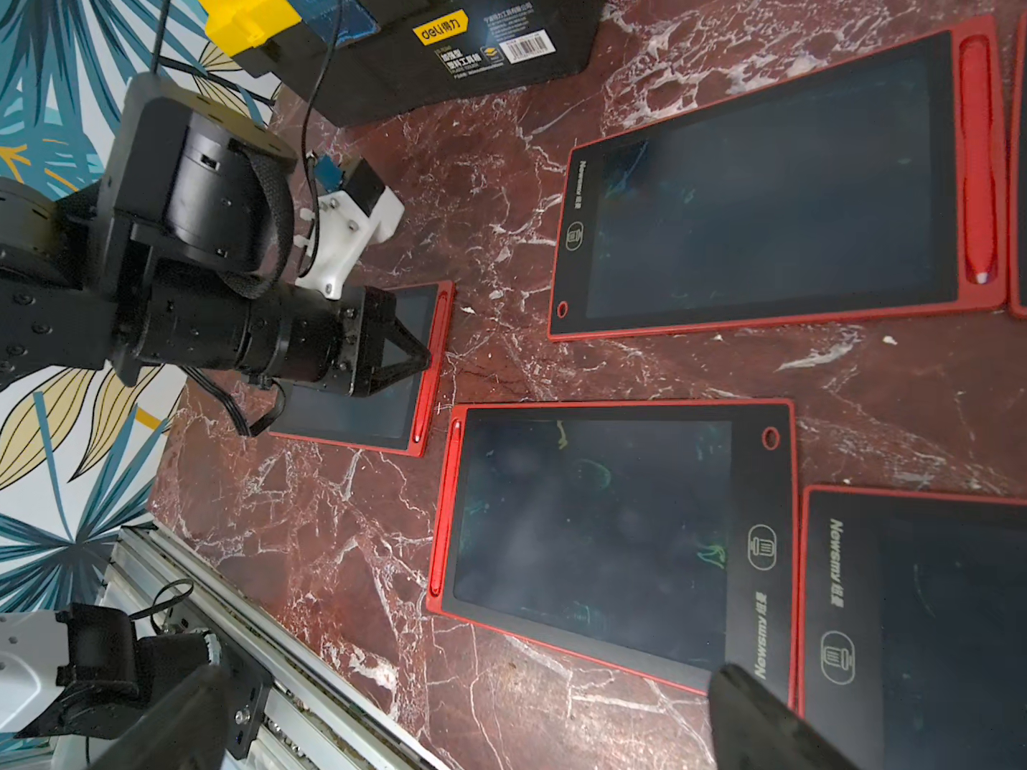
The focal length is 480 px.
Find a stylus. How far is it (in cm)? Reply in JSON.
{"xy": [976, 102], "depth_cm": 23.3}
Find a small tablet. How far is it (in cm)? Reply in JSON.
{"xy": [613, 535], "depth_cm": 28.7}
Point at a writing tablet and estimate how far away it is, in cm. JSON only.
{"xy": [814, 200], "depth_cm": 26.4}
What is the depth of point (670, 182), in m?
0.32
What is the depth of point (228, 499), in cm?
54.5
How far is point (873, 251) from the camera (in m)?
0.24
